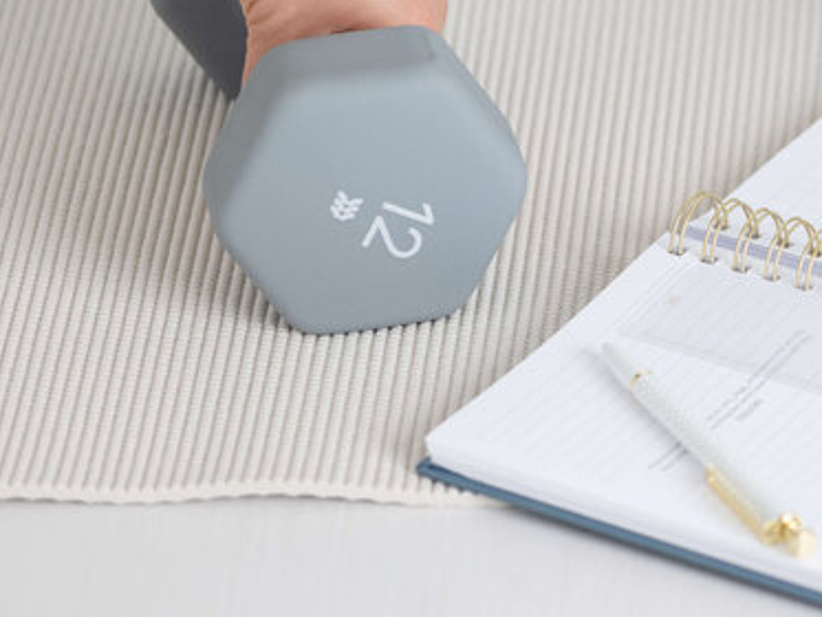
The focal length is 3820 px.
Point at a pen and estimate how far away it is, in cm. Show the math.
Position in the image: (710, 457)
Edges: (604, 344), (805, 554)
Apparent size = sqrt((805 - 604)^2 + (554 - 344)^2) = 291 px
Physical size ≈ 8.7 cm
Distance from the camera = focal length * physical size / apparent size = 3820 * 8.7 / 291 = 114.2 cm
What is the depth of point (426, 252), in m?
1.228
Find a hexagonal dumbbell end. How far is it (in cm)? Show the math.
Position in the image: (364, 179)
Edges: (223, 241), (503, 120)
Apparent size = sqrt((503 - 223)^2 + (241 - 120)^2) = 305 px
Physical size ≈ 9.6 cm
Distance from the camera = focal length * physical size / apparent size = 3820 * 9.6 / 305 = 120.2 cm
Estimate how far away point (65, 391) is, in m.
1.226
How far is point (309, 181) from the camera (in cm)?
119.8
